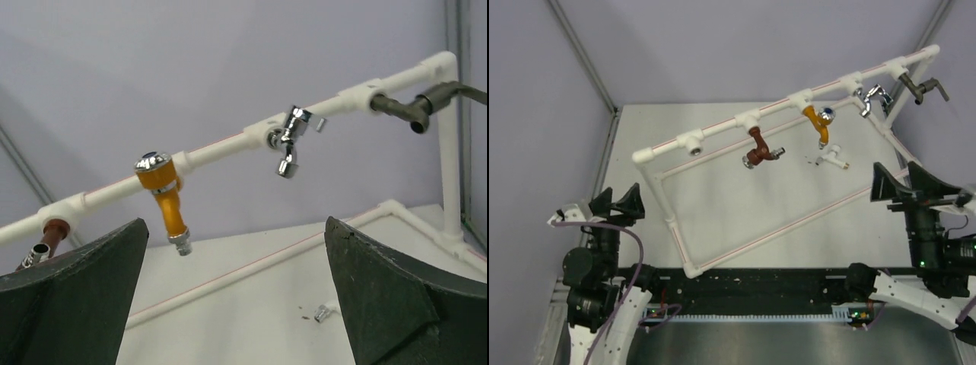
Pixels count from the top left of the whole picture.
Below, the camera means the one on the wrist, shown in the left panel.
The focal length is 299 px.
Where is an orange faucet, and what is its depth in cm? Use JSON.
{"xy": [169, 201], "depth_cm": 31.0}
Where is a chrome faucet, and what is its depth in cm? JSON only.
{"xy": [288, 141], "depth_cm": 35.0}
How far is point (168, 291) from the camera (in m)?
0.791
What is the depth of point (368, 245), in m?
0.106
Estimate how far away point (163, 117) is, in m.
0.795
